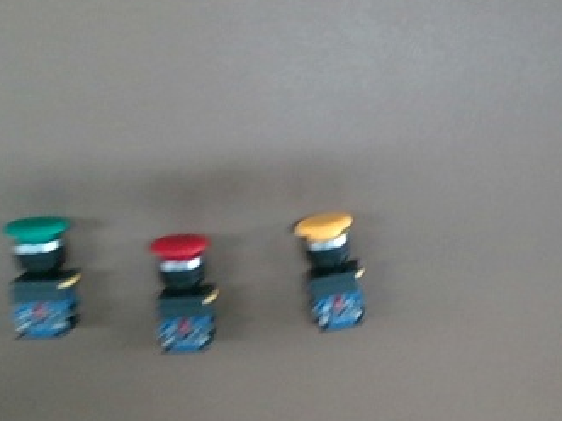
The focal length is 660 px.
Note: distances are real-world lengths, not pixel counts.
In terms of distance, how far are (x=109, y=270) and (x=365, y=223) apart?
0.185 metres

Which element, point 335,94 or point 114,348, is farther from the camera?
point 114,348

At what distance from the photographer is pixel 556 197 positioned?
471 mm

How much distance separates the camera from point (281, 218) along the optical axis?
0.477m

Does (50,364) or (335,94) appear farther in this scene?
(50,364)

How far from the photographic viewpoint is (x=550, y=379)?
49.3 centimetres

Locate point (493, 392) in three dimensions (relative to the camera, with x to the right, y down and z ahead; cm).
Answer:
(16.7, 14.4, 49.6)

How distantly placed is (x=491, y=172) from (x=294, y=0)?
0.183 metres

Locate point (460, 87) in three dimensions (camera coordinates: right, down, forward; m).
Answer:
(0.128, -0.088, 0.460)

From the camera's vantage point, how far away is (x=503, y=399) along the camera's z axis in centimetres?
49.6

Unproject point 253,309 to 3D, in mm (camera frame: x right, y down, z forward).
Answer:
(-19, 73, 488)

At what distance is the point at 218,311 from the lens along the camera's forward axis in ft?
1.603

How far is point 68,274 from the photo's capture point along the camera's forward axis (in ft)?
1.563

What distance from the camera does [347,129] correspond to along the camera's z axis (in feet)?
1.529

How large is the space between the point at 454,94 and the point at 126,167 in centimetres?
23.4

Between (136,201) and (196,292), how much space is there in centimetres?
7.6

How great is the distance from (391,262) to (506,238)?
0.089 meters

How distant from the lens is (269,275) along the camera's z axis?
484 mm

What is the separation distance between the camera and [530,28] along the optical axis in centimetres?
45.2

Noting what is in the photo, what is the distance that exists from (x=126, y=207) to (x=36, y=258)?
0.067m
